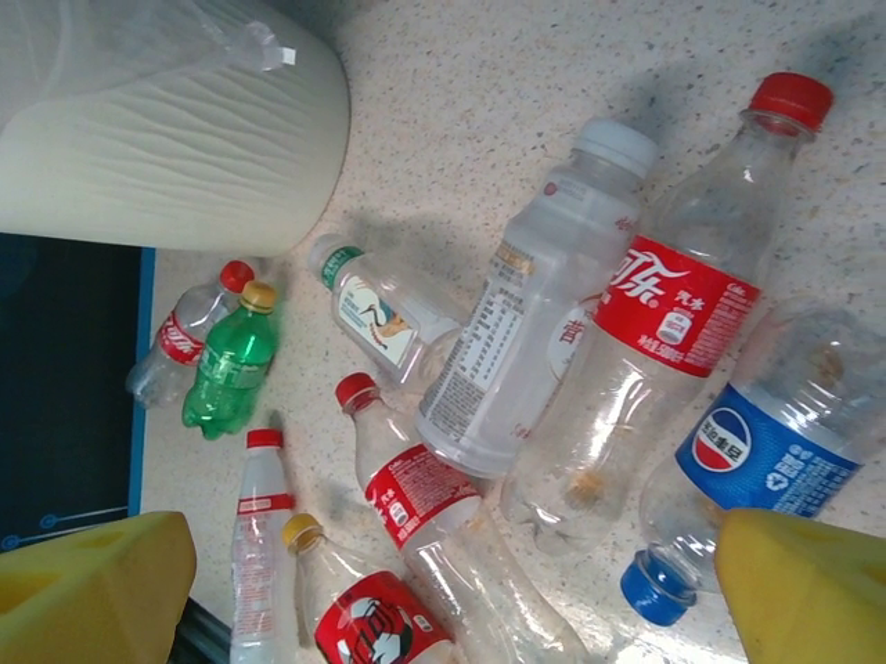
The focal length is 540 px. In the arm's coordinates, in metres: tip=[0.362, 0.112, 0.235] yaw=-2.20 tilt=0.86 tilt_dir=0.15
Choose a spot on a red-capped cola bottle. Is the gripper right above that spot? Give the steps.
Red-capped cola bottle: pixel (665, 332)
Spot straight below the gripper: (711, 455)
Gap right in the picture ≈ -0.015 m
Gap up in the picture ≈ 0.051 m
Picture right, in the arm's axes = (cos(yaw), sin(yaw)) = (cos(-2.20), sin(-2.20)) = (-0.589, -0.808)
Picture up, in the arm's axes = (-sin(yaw), cos(yaw)) = (0.808, -0.589)
Move = gap right × picture right + gap up × picture up = -0.015 × (-0.589, -0.808) + 0.051 × (0.808, -0.589) = (0.050, -0.018) m
Target = tip + move = (0.362, 0.112) + (0.050, -0.018) = (0.412, 0.094) m
Length of the move = √(0.050² + (-0.018)²) = 0.053 m
Lined up (within 0.02 m)? 0.053 ≥ 0.02, so no
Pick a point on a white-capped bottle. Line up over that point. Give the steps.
White-capped bottle: pixel (535, 317)
Spot straight below the gripper: (711, 455)
Gap right in the picture ≈ -0.079 m
Gap up in the picture ≈ 0.064 m
Picture right, in the arm's axes = (cos(yaw), sin(yaw)) = (cos(-2.20), sin(-2.20)) = (-0.589, -0.808)
Picture up, in the arm's axes = (-sin(yaw), cos(yaw)) = (0.808, -0.589)
Move = gap right × picture right + gap up × picture up = -0.079 × (-0.589, -0.808) + 0.064 × (0.808, -0.589) = (0.098, 0.026) m
Target = tip + move = (0.362, 0.112) + (0.098, 0.026) = (0.460, 0.138) m
Length of the move = √(0.098² + 0.026²) = 0.101 m
Lined up to begin with (within 0.02 m)? 0.101 ≥ 0.02, so no
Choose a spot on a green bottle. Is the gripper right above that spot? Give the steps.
Green bottle: pixel (227, 367)
Spot straight below the gripper: (711, 455)
Gap right in the picture ≈ -0.410 m
Gap up in the picture ≈ 0.052 m
Picture right, in the arm's axes = (cos(yaw), sin(yaw)) = (cos(-2.20), sin(-2.20)) = (-0.589, -0.808)
Picture up, in the arm's axes = (-sin(yaw), cos(yaw)) = (0.808, -0.589)
Move = gap right × picture right + gap up × picture up = -0.410 × (-0.589, -0.808) + 0.052 × (0.808, -0.589) = (0.284, 0.301) m
Target = tip + move = (0.362, 0.112) + (0.284, 0.301) = (0.646, 0.413) m
Length of the move = √(0.284² + 0.301²) = 0.414 m
Lined up (within 0.02 m)? 0.414 ≥ 0.02, so no
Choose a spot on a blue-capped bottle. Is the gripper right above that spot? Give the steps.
Blue-capped bottle: pixel (756, 457)
Spot straight below the gripper: (711, 455)
Gap right in the picture ≈ 0.017 m
Gap up in the picture ≈ 0.000 m
Picture right, in the arm's axes = (cos(yaw), sin(yaw)) = (cos(-2.20), sin(-2.20)) = (-0.589, -0.808)
Picture up, in the arm's axes = (-sin(yaw), cos(yaw)) = (0.808, -0.589)
Move = gap right × picture right + gap up × picture up = 0.017 × (-0.589, -0.808) + 0.000 × (0.808, -0.589) = (-0.010, -0.014) m
Target = tip + move = (0.362, 0.112) + (-0.010, -0.014) = (0.352, 0.098) m
Length of the move = √((-0.010)² + (-0.014)²) = 0.017 m
Lined up (within 0.02 m)? 0.017 < 0.02, so yes
